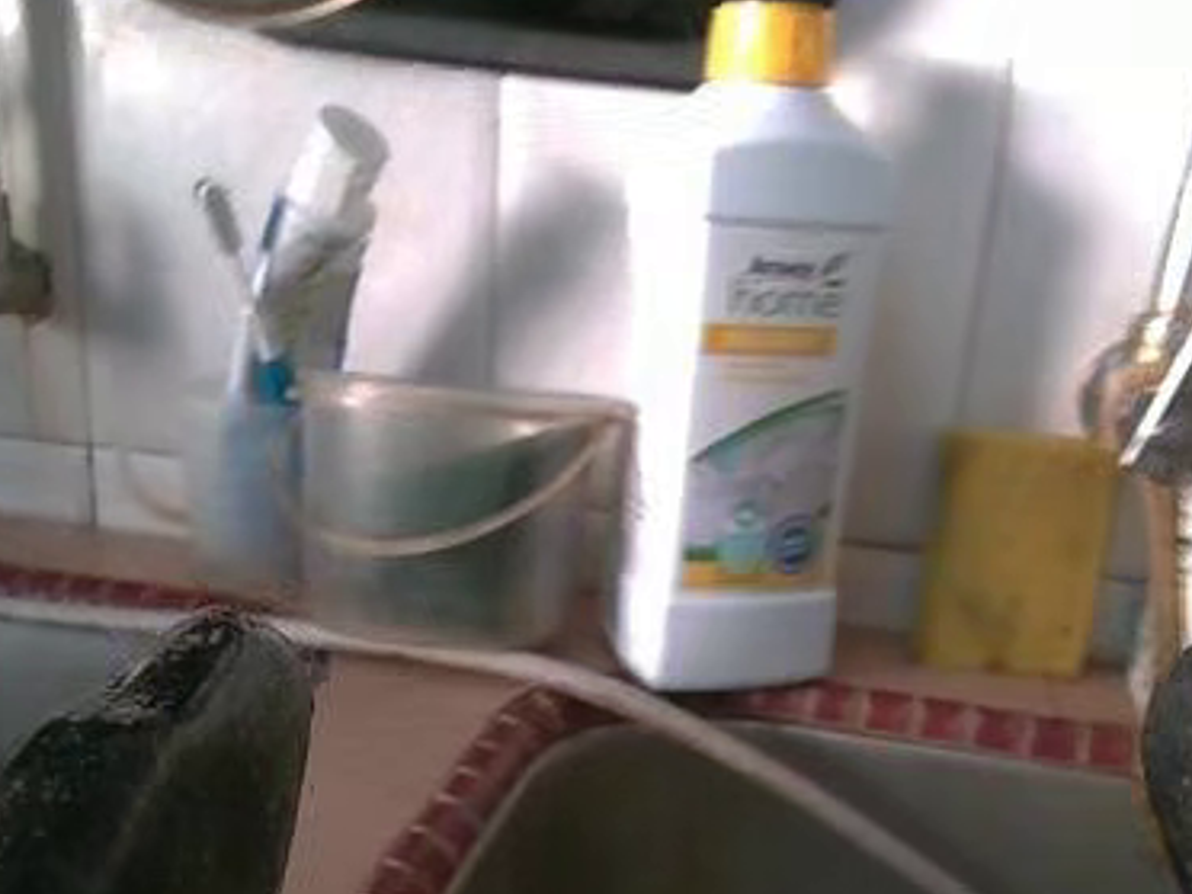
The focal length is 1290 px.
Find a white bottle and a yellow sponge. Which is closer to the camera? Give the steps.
White bottle: at (764, 216), depth ≈ 40.0 cm
Yellow sponge: at (1014, 568), depth ≈ 47.9 cm
Depths: 40.0 < 47.9
Answer: white bottle
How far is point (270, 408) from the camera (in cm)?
49.0
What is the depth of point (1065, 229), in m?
0.47
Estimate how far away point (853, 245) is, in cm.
41.2
